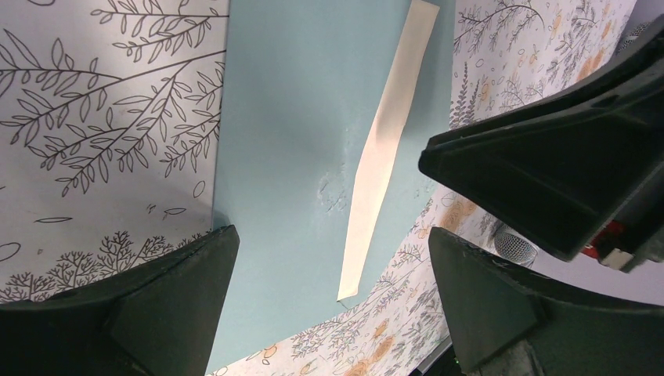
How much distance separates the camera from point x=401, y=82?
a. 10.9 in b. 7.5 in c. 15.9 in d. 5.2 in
b

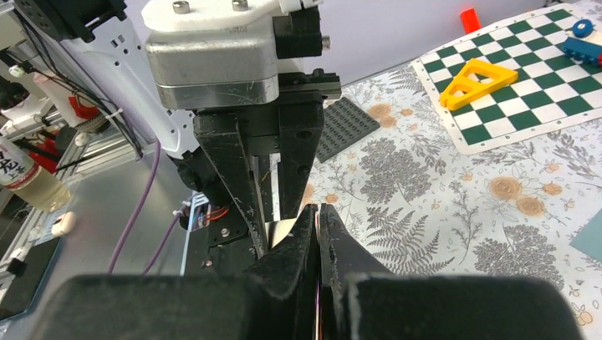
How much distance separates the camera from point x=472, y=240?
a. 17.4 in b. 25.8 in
a

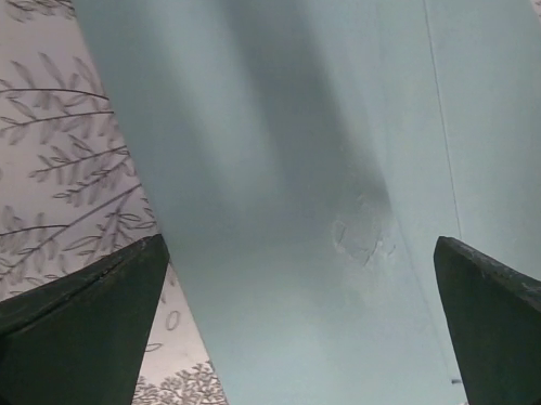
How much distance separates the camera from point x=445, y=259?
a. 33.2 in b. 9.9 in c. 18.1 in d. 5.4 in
d

